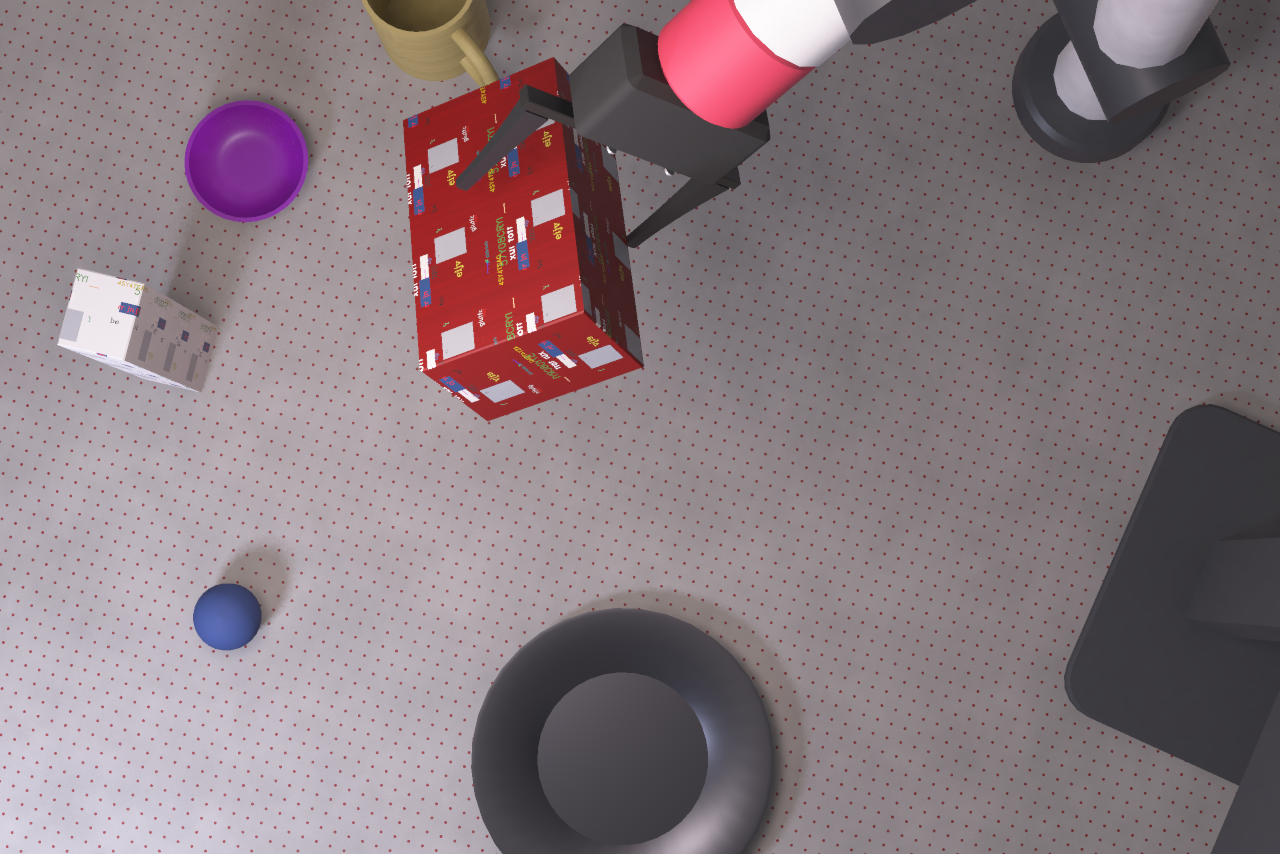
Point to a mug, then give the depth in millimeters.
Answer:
(438, 44), 1137 millimeters

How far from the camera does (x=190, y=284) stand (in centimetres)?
120.5

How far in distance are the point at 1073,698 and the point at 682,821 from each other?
263 millimetres

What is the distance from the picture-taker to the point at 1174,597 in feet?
3.868

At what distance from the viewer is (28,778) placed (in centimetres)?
117.9

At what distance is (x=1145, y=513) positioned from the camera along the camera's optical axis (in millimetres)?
1183

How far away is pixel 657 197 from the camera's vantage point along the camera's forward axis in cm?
121.0

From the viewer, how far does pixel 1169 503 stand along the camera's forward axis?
1184 millimetres

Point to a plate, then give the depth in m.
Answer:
[622,742], 1.177 m

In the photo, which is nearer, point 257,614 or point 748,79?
point 748,79

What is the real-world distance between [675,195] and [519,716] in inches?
16.43

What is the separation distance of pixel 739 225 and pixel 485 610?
0.303m

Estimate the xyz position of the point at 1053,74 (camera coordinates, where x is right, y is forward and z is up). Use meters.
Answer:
(0.267, 1.181, 0.228)

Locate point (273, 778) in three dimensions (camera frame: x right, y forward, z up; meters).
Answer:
(-0.236, 1.179, -0.227)

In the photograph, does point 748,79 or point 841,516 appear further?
point 841,516

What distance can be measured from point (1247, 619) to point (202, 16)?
767 mm

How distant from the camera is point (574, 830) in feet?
3.847

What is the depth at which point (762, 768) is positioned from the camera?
116.6 cm

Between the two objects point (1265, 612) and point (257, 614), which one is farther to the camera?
point (257, 614)
